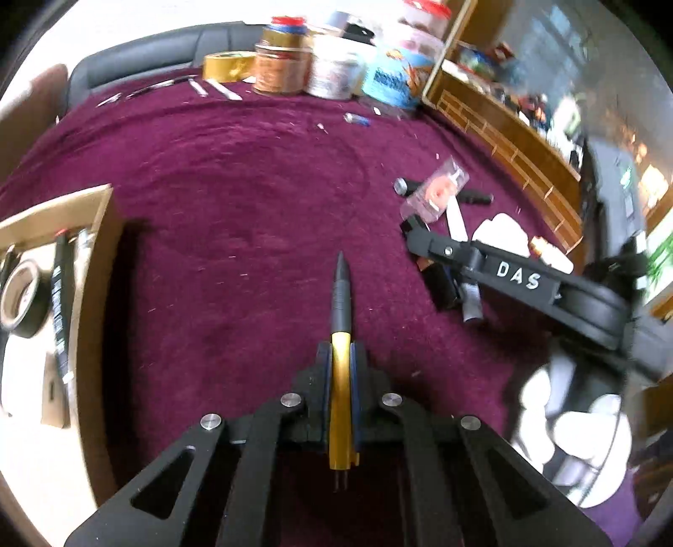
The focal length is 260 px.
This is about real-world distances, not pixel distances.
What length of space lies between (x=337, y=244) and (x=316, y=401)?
0.389 feet

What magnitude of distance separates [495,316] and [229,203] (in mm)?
226

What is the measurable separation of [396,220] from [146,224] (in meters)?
0.20

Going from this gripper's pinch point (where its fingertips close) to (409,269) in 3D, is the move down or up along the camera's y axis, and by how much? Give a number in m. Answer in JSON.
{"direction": "up", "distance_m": 0.046}

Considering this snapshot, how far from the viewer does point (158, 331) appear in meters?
0.11

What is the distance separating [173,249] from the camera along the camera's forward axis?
0.461 ft

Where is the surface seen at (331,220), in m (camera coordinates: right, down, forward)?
(-0.005, -0.047, 0.187)

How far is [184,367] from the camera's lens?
0.358 ft

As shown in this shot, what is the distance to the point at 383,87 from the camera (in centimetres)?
30.7

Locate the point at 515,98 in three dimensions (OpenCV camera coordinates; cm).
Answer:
(77.9, -81.6, 70.4)

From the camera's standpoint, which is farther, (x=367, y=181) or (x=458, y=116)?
(x=458, y=116)

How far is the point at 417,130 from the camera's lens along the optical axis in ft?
1.13

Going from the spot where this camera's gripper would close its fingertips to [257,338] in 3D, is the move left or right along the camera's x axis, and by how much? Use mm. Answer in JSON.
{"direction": "left", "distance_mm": 42}

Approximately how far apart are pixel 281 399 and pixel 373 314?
9.0 centimetres

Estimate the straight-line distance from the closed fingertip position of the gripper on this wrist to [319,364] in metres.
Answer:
0.03

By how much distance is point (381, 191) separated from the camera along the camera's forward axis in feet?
0.74

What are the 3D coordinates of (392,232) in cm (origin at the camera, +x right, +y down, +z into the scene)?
(4.3, -4.1, 19.8)

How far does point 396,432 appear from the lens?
0.07m

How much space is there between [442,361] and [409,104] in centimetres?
38.5

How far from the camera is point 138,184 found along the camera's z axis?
0.523 ft

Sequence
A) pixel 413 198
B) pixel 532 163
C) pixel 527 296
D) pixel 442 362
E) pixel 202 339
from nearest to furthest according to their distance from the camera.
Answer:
pixel 527 296 < pixel 202 339 < pixel 442 362 < pixel 413 198 < pixel 532 163

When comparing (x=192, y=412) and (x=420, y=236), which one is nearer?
(x=192, y=412)

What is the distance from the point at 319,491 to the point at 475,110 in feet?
4.22

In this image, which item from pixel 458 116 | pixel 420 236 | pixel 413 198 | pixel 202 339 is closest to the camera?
pixel 202 339

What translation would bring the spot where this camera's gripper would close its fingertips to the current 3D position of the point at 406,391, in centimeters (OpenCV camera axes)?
(3.9, 2.6, 0.3)

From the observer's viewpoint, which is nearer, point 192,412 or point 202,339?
point 192,412

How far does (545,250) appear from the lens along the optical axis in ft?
0.82
